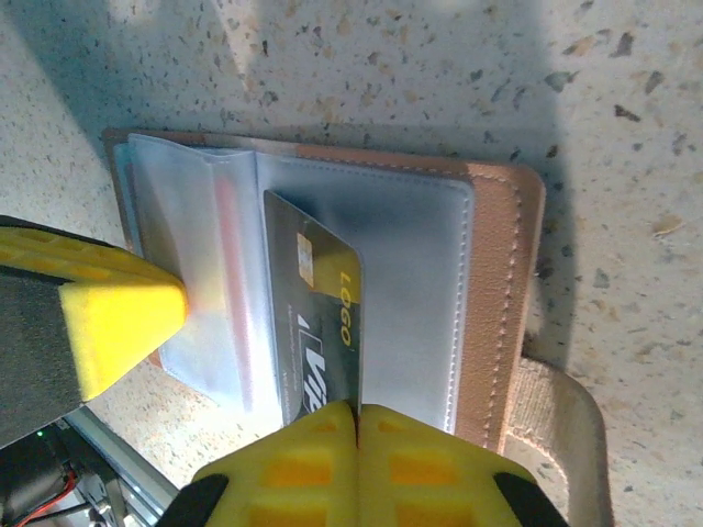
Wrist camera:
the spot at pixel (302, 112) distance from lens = 108 mm
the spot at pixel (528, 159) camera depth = 79 mm
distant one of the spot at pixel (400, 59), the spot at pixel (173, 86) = The spot at pixel (173, 86)
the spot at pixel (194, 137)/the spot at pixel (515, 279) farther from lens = The spot at pixel (194, 137)
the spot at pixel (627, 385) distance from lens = 82 mm
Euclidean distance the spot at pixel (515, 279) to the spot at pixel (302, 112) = 65 mm
